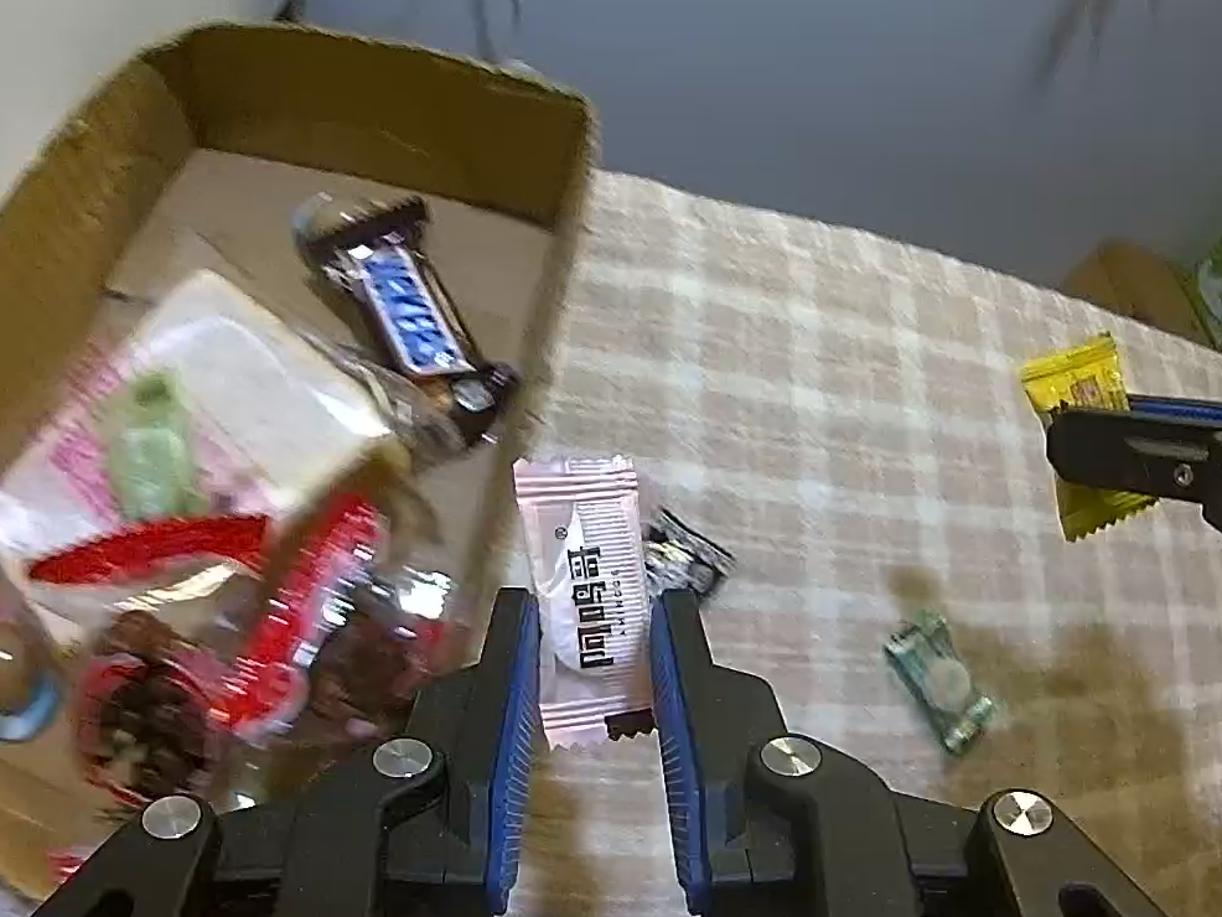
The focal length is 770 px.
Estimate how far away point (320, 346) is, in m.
0.18
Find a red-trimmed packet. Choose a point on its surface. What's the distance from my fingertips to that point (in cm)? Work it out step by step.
Where the fingertips would meet: pixel (593, 617), depth ~ 13.1 cm
Red-trimmed packet: pixel (579, 507), depth ~ 12.9 cm
Ahead = object depth - fingertip depth = 12.9 - 13.1 = -0.2 cm
Right of the fingertips ~ -0.2 cm
Down from the fingertips ~ -2.0 cm
Straight-line distance = sqrt(ahead**2 + right**2 + down**2) = sqrt((-0.2)**2 + (-0.2)**2 + (-2.0)**2) = 2.0 cm
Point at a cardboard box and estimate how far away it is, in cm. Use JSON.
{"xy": [213, 131], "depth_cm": 26.2}
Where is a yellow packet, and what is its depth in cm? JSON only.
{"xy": [1081, 378], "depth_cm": 16.4}
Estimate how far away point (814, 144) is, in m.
0.74
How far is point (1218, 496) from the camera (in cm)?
11.2
